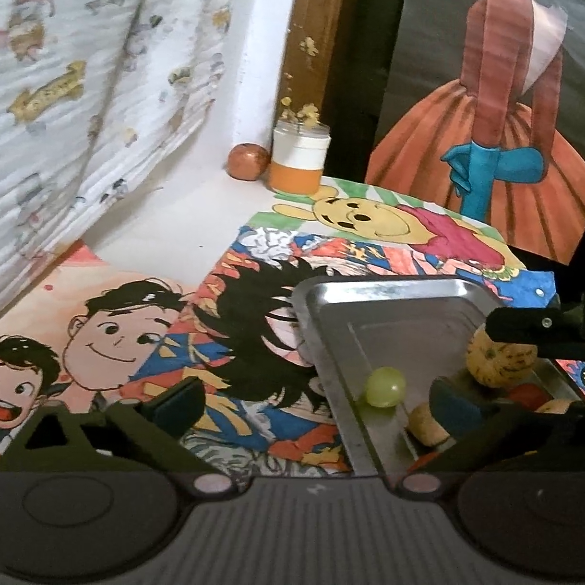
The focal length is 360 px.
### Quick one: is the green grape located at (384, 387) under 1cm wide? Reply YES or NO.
NO

